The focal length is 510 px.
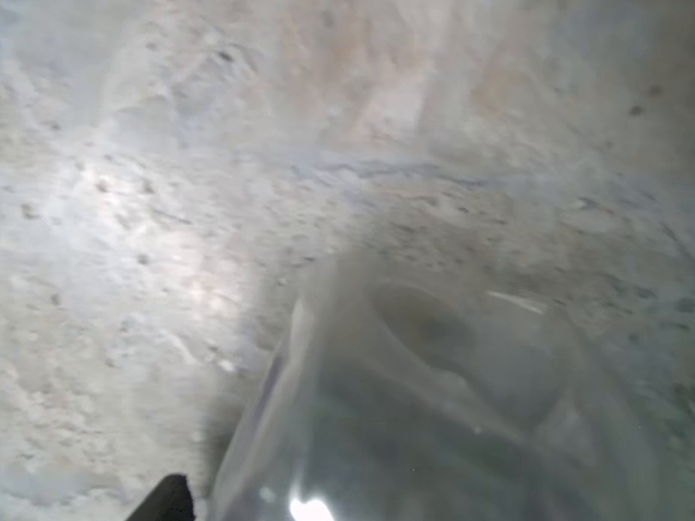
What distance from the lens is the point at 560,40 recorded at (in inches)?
3.27

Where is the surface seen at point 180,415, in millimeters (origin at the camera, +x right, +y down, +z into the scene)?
(-33, 28, 105)

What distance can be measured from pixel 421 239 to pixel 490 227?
0.013 m

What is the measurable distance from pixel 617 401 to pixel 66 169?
0.111m

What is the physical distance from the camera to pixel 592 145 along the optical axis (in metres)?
0.086

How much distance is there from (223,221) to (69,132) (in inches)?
1.29

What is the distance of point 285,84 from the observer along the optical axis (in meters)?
0.089

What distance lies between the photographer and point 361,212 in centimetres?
9.3

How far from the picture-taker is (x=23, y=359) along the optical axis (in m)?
0.106

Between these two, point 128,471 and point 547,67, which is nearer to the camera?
point 547,67

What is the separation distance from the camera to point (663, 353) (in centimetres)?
9.4

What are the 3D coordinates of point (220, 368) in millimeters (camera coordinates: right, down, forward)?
(-25, 19, 102)

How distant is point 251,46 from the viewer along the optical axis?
0.088 m

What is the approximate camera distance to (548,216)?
0.295 ft

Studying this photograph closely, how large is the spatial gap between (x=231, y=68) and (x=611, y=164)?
0.069 metres

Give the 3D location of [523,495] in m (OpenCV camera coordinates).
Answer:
(0.031, 0.039, 0.093)

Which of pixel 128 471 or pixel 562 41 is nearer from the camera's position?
pixel 562 41

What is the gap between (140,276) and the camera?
9.9cm

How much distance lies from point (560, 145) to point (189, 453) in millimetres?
91

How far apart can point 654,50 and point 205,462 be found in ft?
0.361
